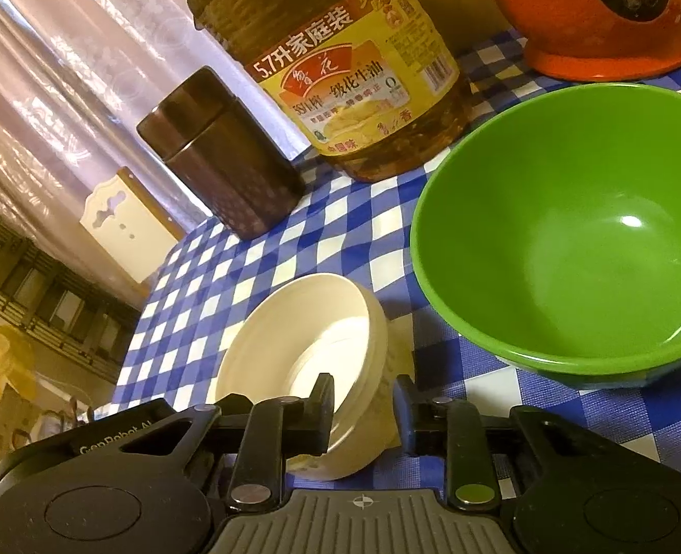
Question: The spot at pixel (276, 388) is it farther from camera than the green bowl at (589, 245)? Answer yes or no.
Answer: Yes.

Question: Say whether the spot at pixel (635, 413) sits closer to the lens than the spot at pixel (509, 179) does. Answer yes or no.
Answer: Yes.

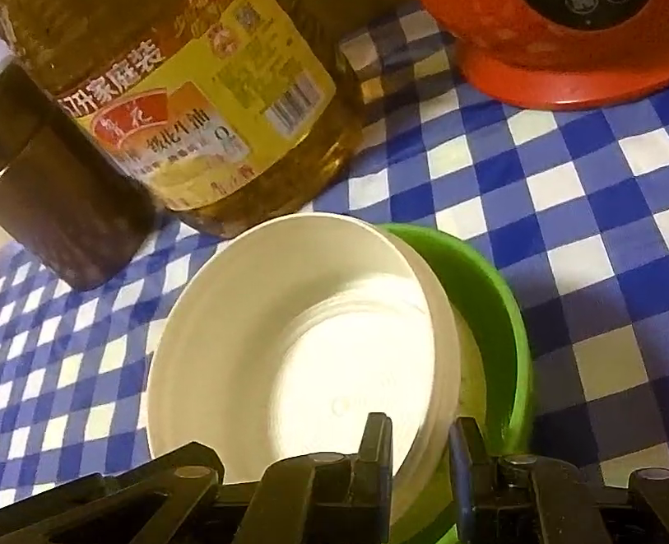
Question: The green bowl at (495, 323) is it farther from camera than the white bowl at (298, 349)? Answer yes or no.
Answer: No.

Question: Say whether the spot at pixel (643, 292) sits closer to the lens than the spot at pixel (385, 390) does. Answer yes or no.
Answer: No.

